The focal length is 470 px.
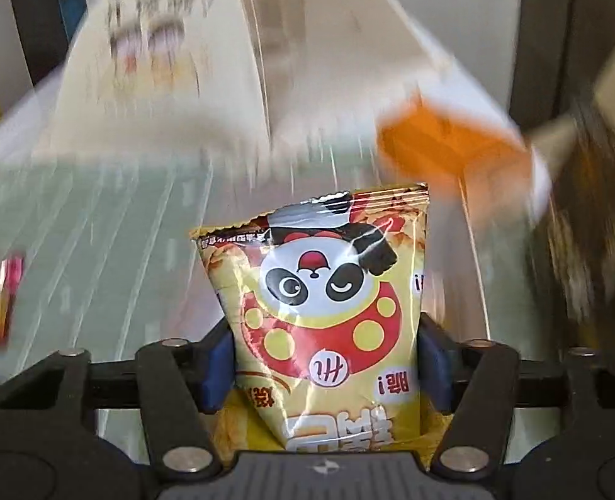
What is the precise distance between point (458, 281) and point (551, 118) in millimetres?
1579

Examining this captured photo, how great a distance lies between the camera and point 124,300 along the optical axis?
376 mm

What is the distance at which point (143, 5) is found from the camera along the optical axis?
0.54 m

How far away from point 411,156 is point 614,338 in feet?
0.83

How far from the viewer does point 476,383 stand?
0.08 metres

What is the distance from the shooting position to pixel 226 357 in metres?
0.11

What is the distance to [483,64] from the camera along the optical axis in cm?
186.0

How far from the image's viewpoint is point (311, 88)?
1.859 feet

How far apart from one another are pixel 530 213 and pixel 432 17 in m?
1.64

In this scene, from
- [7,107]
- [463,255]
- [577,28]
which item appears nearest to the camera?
[463,255]

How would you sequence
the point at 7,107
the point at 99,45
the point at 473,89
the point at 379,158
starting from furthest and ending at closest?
the point at 7,107
the point at 473,89
the point at 99,45
the point at 379,158

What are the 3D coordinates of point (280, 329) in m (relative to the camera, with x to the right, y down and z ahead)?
(-0.007, 0.020, 0.115)

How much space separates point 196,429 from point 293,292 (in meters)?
0.05

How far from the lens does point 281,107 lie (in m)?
0.53

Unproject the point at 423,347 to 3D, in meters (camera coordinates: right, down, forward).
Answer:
(0.028, 0.024, 0.110)

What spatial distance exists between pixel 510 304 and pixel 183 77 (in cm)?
43.8

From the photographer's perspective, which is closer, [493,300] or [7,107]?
[493,300]

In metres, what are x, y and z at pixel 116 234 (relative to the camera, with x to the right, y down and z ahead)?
(-0.192, -0.013, 0.444)

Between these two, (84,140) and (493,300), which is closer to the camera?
(493,300)

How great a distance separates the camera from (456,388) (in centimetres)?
9.1

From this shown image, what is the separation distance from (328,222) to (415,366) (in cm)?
4.3

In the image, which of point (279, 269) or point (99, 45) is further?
point (99, 45)

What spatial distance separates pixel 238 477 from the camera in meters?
0.06
